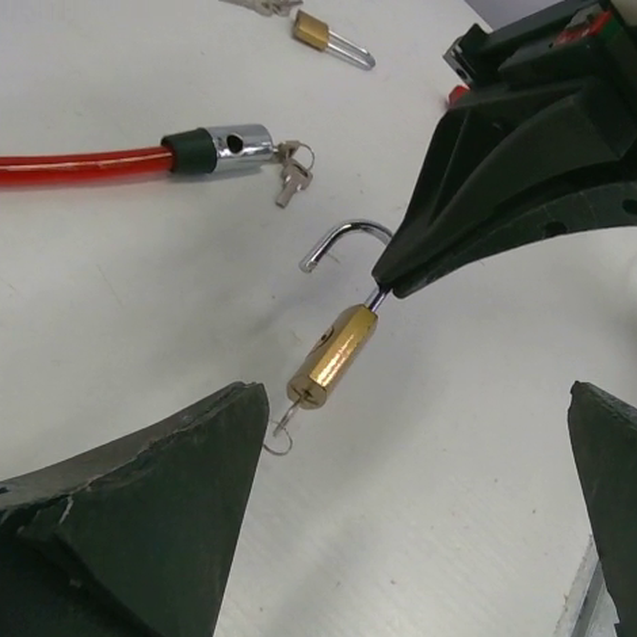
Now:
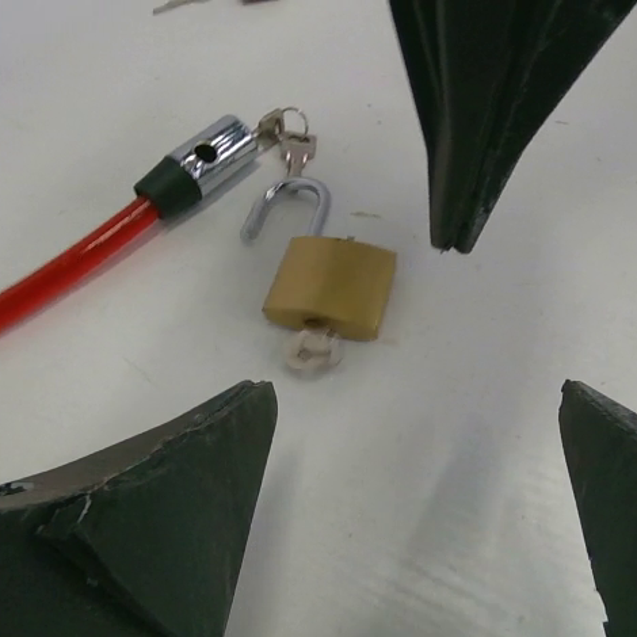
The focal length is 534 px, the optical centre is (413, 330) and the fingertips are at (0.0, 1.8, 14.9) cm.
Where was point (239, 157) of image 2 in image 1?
[253, 160]
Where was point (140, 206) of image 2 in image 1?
[160, 153]
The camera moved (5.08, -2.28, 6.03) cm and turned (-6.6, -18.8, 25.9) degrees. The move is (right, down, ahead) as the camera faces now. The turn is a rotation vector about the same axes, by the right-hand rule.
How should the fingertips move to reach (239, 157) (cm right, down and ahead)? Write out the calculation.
Same point in image 1: (253, 160)
Lens distortion: small
With the camera's turn undone = (253, 160) rotated by (6.6, 18.8, -25.9) degrees = (355, 152)
Shift in x = 355 − 239 = 116 px
Pixels from centre = 355 − 413 = -58 px
Depth = (focal length × move right − pixels from centre × move ahead) ÷ shift = (534 × 5.08 − (-58) × 6.03) ÷ 116 = (2712.72 − (-349.74)) ÷ 116 = 3062.46 ÷ 116 = 26.4 cm
Right of the camera = (x − centre x) × depth ÷ focal length = (239 − 413) × 26.4 ÷ 534 = -8.6 cm
Down from the camera = (y − centre y) × depth ÷ focal length = (157 − 330) × 26.4 ÷ 534 = -8.6 cm
From the fingertips = (right, down, depth) − fingertips = (-8.6, -8.6, 26.4) − (0.0, 1.8, 14.9) = (-8.6, -10.4, 11.5) cm
Would the fingertips close on that exact spot? no
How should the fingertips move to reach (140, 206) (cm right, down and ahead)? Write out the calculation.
Same point in image 1: (160, 153)
Lens distortion: small
With the camera's turn undone = (160, 153) rotated by (6.6, 18.8, -25.9) degrees = (283, 191)
Shift in x = 283 − 140 = 143 px
Pixels from centre = 283 − 413 = -130 px
Depth = (focal length × move right − pixels from centre × move ahead) ÷ shift = (534 × 5.08 − (-130) × 6.03) ÷ 143 = (2712.72 − (-783.9)) ÷ 143 = 3496.62 ÷ 143 = 24.5 cm
Right of the camera ≈ -12.8 cm
Down from the camera ≈ -5.7 cm
From the fingertips = (right, down, depth) − fingertips = (-12.8, -5.7, 24.5) − (0.0, 1.8, 14.9) = (-12.8, -7.5, 9.6) cm
Would the fingertips close on that exact spot? no
